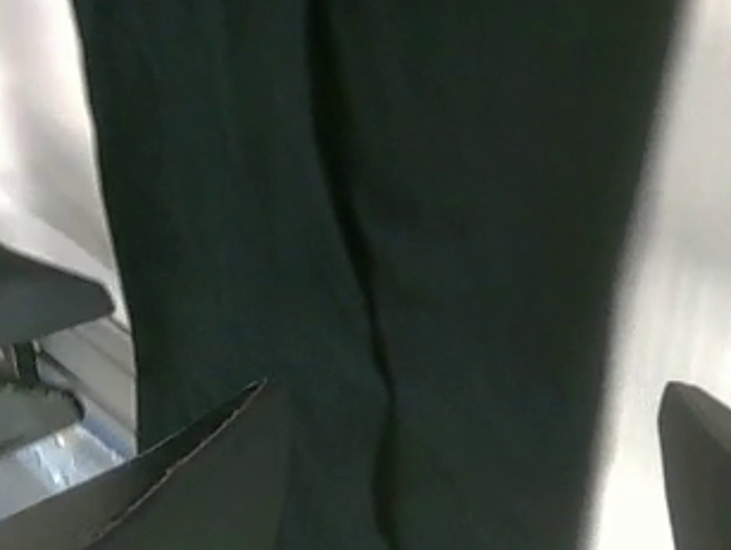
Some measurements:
1. As seen in the photo, which lies farther from the camera: pixel (x=558, y=132) or pixel (x=332, y=539)? Answer in a sentence.
Ranking pixel (x=558, y=132) and pixel (x=332, y=539) by depth, the farther comes out as pixel (x=332, y=539).
2. Quick one: depth of pixel (x=134, y=120)? Answer in a sentence.
Seen from the camera, pixel (x=134, y=120) lies at a depth of 0.321 metres.
3. pixel (x=579, y=525) or pixel (x=136, y=279) nearer to camera
Answer in a sentence.
Between pixel (x=136, y=279) and pixel (x=579, y=525), the nearer to the camera turns out to be pixel (x=579, y=525).
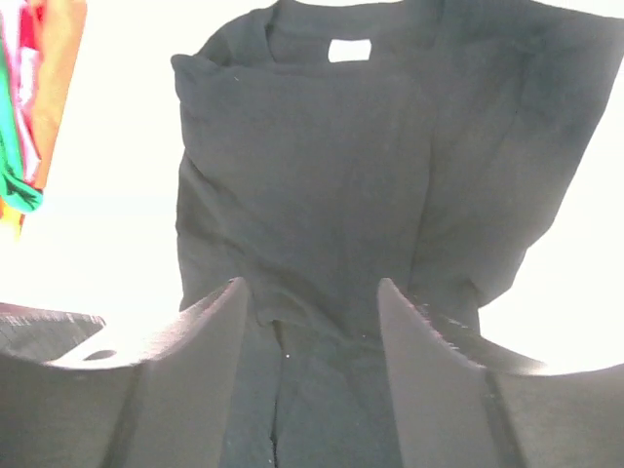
4. As seen in the photo, which lies farther from the camera: pixel (x=264, y=34) or pixel (x=229, y=329)? Answer in a sentence.
Ranking pixel (x=264, y=34) and pixel (x=229, y=329) by depth, the farther comes out as pixel (x=264, y=34).
5. Quick one: depth of pixel (x=502, y=114)? Answer in a sentence.
Seen from the camera, pixel (x=502, y=114) lies at a depth of 0.286 metres.
6. pixel (x=146, y=162) or pixel (x=356, y=299) nearer to camera
Answer in a sentence.
Between pixel (x=356, y=299) and pixel (x=146, y=162), the nearer to the camera turns out to be pixel (x=356, y=299).
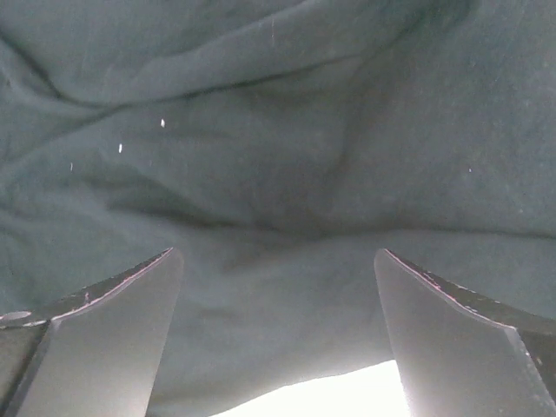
7. As seen in the photo, which lies farther from the camera: pixel (x=120, y=358) or pixel (x=521, y=49)? Answer in a sentence.
Ranking pixel (x=120, y=358) and pixel (x=521, y=49) by depth, the farther comes out as pixel (x=521, y=49).
8. Quick one: depth of pixel (x=170, y=350)? Answer in a sentence.
Seen from the camera, pixel (x=170, y=350) lies at a depth of 0.261 metres.
9. pixel (x=377, y=80) or pixel (x=112, y=310) nearer to camera
Answer in a sentence.
Between pixel (x=112, y=310) and pixel (x=377, y=80), the nearer to the camera turns out to be pixel (x=112, y=310).
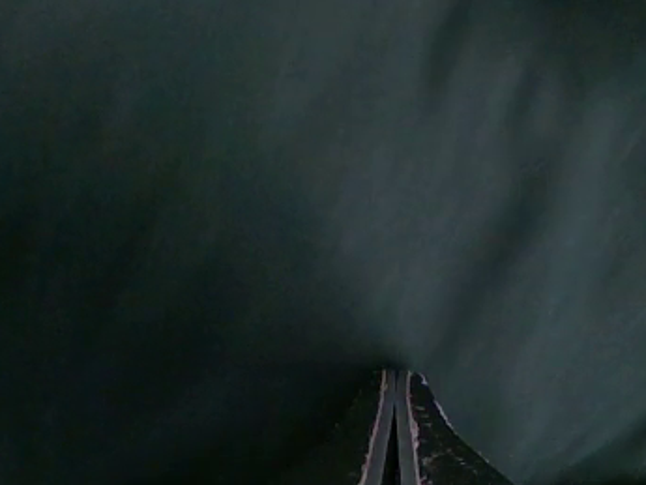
10. As seen in the photo, which lies farther from the camera: pixel (x=583, y=186) or pixel (x=60, y=66)? Answer in a sentence.
Ranking pixel (x=583, y=186) and pixel (x=60, y=66) by depth, the farther comes out as pixel (x=583, y=186).
11. Quick one: depth of pixel (x=45, y=34)? Answer in a sentence.
Seen from the camera, pixel (x=45, y=34) lies at a depth of 0.133 metres.
12. pixel (x=484, y=341) or pixel (x=75, y=186) nearer to camera
Answer in a sentence.
Between pixel (x=75, y=186) and pixel (x=484, y=341), the nearer to the camera turns out to be pixel (x=75, y=186).
